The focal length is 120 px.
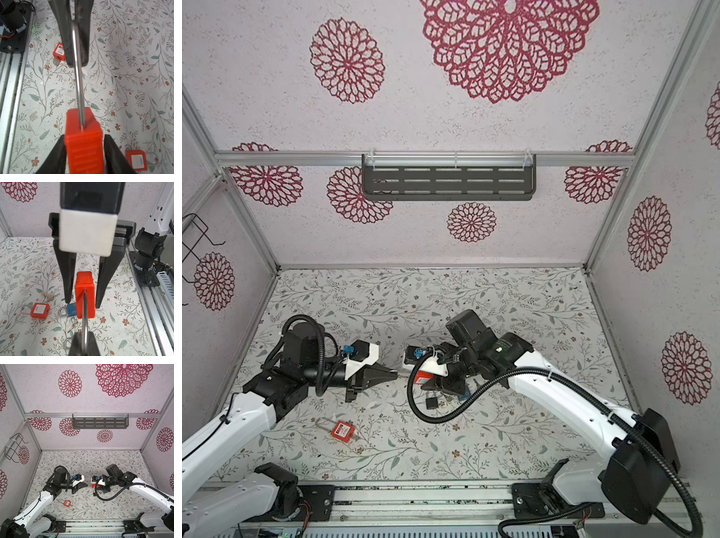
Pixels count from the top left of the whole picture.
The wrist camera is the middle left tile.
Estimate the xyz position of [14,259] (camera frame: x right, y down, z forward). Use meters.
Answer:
(-0.355, -0.041, 0.558)

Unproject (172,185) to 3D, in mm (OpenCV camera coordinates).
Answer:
(219, -200, 311)

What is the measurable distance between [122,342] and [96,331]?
68 millimetres

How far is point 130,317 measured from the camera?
1.117 ft

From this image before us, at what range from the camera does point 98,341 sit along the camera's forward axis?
11.63 inches

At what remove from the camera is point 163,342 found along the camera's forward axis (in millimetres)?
292

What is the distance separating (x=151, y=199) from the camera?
0.627 m

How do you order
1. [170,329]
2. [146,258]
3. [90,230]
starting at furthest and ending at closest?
[146,258]
[170,329]
[90,230]

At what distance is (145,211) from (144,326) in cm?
58.5

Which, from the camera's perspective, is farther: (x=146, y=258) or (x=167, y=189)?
(x=146, y=258)

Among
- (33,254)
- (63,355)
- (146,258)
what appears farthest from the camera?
(33,254)

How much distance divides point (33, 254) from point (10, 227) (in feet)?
1.127

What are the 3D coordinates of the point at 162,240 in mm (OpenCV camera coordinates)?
(247, -87, 392)

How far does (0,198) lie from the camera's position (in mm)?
654

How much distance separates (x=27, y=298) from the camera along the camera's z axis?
39.7cm

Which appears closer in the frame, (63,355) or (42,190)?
(63,355)

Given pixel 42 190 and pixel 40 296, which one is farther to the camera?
pixel 42 190

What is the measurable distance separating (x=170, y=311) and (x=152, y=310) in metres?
0.048

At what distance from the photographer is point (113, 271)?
0.137 meters

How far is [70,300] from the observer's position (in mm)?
160

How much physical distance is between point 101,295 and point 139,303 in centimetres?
27.9

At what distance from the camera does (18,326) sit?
1.070 ft

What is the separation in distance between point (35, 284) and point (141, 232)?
1.380 feet
